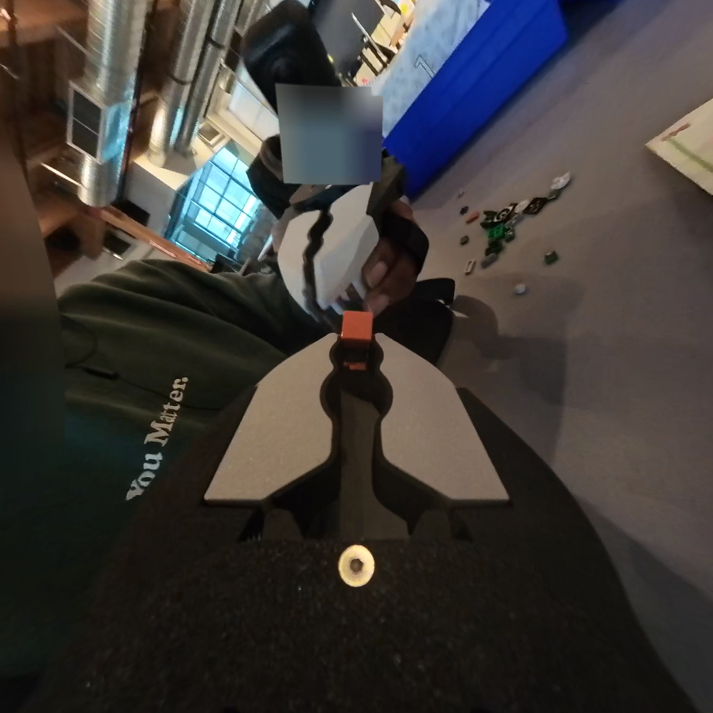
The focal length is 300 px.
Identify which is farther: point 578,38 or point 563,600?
point 578,38

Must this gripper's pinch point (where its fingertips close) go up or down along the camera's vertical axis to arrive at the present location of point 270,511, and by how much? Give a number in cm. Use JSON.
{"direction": "down", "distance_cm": 4.1}

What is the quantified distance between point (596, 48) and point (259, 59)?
1.281 ft

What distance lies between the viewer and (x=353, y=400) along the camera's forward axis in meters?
0.370

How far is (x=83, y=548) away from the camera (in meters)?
0.217

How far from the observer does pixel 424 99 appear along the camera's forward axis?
42.1 centimetres

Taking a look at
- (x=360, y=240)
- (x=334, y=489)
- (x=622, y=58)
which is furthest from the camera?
(x=622, y=58)

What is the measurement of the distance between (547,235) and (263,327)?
14.61 inches

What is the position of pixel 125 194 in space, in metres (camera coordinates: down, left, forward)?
(-2.600, 3.693, 4.787)

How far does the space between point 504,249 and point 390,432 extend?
275mm

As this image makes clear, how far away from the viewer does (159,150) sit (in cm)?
463.2

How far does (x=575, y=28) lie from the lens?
0.376m

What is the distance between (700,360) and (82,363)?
0.445 m

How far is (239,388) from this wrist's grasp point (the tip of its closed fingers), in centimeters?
24.3

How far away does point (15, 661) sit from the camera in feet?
0.605

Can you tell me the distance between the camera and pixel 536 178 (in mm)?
301

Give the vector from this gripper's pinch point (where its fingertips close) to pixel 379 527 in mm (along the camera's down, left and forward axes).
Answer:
(148, -19, 101)

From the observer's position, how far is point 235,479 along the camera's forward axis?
0.221ft

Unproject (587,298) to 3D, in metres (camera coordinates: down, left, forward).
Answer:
(-0.039, -0.155, 0.201)

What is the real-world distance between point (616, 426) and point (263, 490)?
0.594 feet

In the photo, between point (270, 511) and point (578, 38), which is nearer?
point (270, 511)

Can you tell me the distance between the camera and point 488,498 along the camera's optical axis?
64mm

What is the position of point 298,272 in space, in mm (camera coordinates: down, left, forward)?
(-42, 29, 150)

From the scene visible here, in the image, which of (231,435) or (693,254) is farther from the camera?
(693,254)

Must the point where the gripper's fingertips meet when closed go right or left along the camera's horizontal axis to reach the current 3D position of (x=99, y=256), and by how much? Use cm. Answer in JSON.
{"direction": "left", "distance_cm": 399.5}

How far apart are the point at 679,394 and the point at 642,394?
0.013 m

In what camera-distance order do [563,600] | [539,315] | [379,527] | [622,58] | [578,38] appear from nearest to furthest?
1. [563,600]
2. [539,315]
3. [379,527]
4. [622,58]
5. [578,38]
